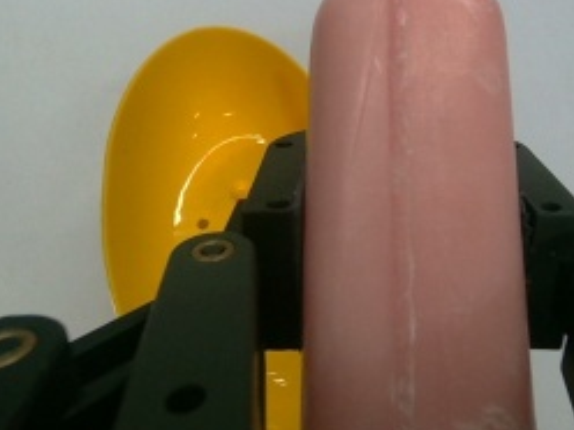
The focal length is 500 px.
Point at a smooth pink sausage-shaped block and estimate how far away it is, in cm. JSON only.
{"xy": [417, 377], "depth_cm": 6.7}
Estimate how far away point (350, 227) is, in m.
0.074
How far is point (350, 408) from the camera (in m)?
0.068
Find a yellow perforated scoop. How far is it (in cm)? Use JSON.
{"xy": [216, 93], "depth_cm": 17.0}
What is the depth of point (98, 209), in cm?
19.2
